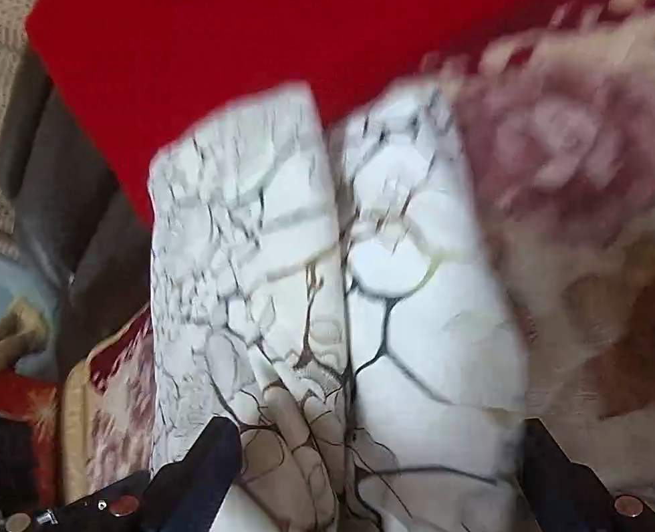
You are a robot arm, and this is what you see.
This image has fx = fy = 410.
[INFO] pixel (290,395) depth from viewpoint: 13.8 cm
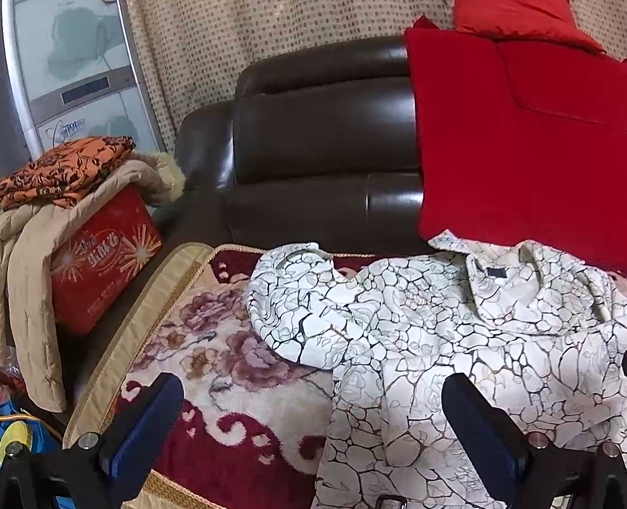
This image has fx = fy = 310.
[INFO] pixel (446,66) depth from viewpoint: 53.2 cm
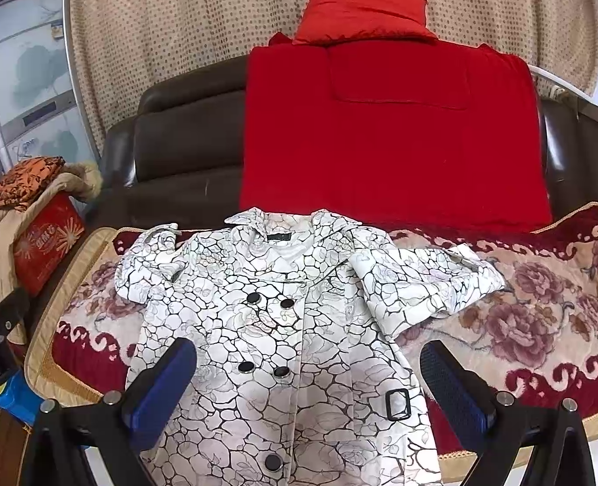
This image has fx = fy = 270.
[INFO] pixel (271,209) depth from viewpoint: 66.6 cm
